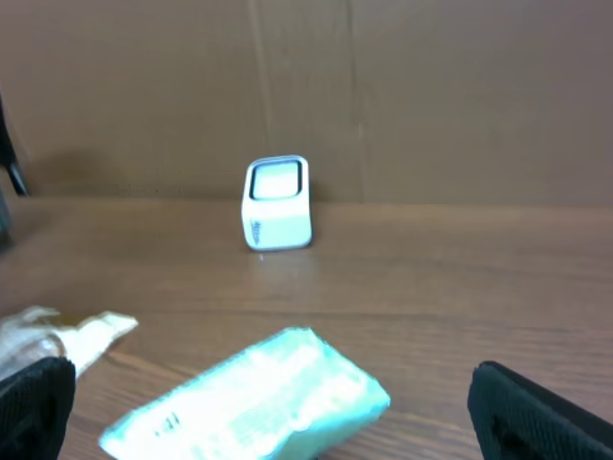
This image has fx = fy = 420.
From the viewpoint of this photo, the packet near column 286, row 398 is 20.5 cm away.
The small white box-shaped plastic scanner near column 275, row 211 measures 8.9 cm across.
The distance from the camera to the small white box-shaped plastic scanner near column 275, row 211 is 53.4 cm.
